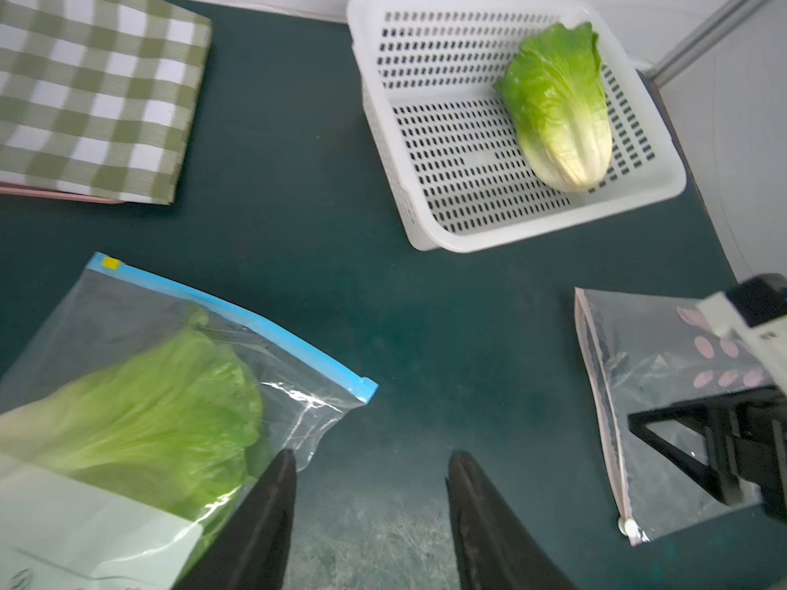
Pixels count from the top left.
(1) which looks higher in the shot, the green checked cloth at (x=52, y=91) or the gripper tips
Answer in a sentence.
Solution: In the shot, the green checked cloth at (x=52, y=91) appears higher than the gripper tips.
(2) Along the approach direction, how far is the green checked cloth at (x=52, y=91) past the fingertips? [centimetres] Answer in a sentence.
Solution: The axial distance from the jaws to the green checked cloth at (x=52, y=91) is 29.1 centimeters.
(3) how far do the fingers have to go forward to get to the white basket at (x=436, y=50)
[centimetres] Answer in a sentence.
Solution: The approach-axis offset between the TCP and the white basket at (x=436, y=50) is 40.2 centimeters.
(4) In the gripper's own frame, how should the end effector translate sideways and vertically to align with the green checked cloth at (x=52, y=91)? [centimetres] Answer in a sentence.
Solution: In the gripper's own frame, pointing the fingers straight at the green checked cloth at (x=52, y=91) calls for a shift of 30.1 centimeters to the left and 10.0 centimeters up.
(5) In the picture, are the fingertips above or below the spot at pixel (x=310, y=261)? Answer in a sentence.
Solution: The fingertips appear below the spot at pixel (x=310, y=261) in the picture.
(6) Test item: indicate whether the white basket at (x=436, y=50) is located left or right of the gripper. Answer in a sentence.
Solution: To bring the tool in line with the white basket at (x=436, y=50), nudge it right.
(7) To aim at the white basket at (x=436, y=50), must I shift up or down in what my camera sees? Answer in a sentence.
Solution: In my own camera frame, to point at the white basket at (x=436, y=50) I have to go up.
